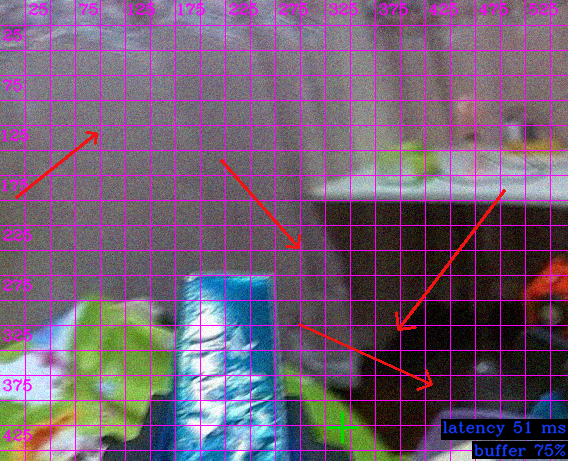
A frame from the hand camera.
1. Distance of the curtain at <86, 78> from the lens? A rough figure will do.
Close to 68 centimetres.
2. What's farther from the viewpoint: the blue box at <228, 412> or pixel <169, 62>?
Pixel <169, 62> is more distant.
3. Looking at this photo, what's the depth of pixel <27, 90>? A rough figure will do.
About 61 centimetres from the camera.
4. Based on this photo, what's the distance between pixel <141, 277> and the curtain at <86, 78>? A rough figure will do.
About 37 centimetres.
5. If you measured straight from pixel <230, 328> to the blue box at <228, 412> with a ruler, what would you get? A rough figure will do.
Straight line: 2 centimetres.
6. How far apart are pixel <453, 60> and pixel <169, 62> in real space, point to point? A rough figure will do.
They're about 100 centimetres apart.
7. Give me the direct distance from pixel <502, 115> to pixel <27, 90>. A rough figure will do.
About 133 centimetres.
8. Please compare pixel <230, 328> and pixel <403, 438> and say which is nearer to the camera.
Pixel <230, 328>, it seems.
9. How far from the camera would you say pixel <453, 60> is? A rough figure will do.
135 centimetres from the camera.
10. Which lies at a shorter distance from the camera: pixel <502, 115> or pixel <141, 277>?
That would be pixel <141, 277>.
